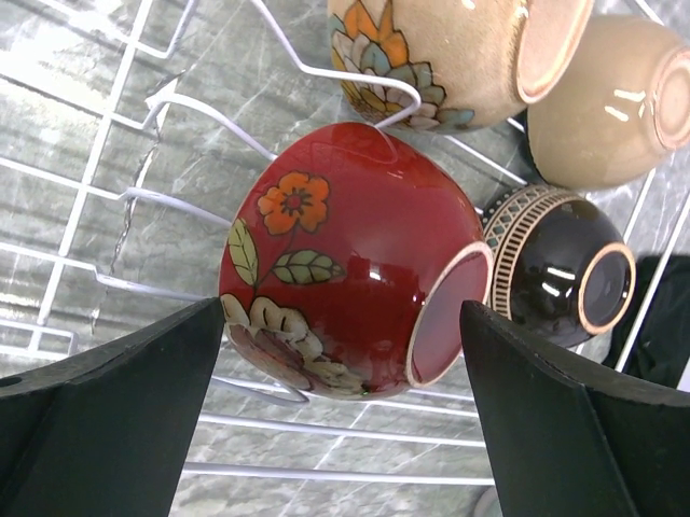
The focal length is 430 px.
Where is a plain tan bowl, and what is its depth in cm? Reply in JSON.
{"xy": [604, 102], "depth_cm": 23.1}
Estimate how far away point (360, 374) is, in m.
0.140
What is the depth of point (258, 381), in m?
0.247
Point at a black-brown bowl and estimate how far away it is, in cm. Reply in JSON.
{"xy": [561, 269], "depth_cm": 22.8}
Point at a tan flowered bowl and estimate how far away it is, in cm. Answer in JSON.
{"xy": [431, 54], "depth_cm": 14.2}
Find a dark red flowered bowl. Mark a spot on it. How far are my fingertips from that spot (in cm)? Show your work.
Where the fingertips would meet: pixel (338, 309), depth ~ 14.9 cm
Dark red flowered bowl: pixel (345, 259), depth ~ 13.0 cm
Ahead = object depth - fingertip depth = 13.0 - 14.9 = -1.9 cm
Right of the fingertips ~ 0.3 cm
Down from the fingertips ~ -1.8 cm
Total distance = sqrt(ahead**2 + right**2 + down**2) = sqrt((-1.9)**2 + 0.3**2 + (-1.8)**2) = 2.6 cm
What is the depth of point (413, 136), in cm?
25.6
